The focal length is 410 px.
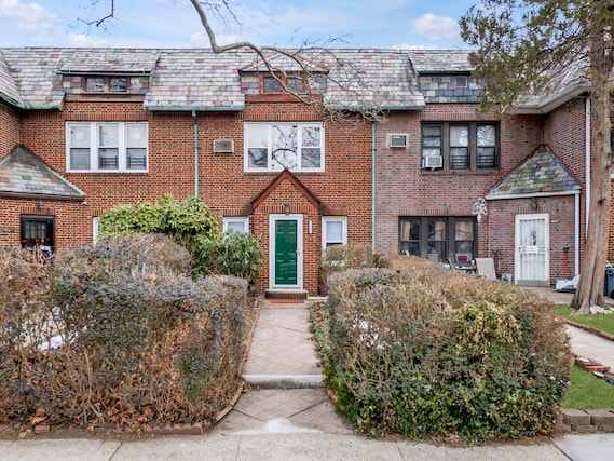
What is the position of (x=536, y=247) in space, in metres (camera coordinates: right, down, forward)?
(7.06, 0.53, 12.96)

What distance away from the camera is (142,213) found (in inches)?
355

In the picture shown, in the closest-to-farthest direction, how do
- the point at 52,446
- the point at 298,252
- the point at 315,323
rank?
the point at 52,446 → the point at 315,323 → the point at 298,252

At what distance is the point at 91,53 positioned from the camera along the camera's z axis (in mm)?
14145

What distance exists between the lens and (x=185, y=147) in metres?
13.0

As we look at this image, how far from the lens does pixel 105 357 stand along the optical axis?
3798mm

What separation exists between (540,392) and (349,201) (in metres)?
9.71

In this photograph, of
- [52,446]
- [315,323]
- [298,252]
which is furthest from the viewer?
[298,252]

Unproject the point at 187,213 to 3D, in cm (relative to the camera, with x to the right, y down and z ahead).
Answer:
(-268, -39, 917)

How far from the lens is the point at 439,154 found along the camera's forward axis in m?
13.7

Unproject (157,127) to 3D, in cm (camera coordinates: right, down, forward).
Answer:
(-474, -324, 1294)

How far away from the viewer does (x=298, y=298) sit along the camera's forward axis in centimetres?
1121

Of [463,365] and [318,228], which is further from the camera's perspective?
[318,228]

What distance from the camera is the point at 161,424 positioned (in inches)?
153

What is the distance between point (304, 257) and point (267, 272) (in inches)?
48.0

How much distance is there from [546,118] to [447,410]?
12.8 metres

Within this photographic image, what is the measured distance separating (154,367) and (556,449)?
3690 millimetres

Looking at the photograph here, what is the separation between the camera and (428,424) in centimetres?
385

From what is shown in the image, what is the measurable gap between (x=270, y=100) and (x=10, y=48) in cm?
920

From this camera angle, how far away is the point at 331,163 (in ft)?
43.5

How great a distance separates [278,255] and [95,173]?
249 inches

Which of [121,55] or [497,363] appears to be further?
[121,55]
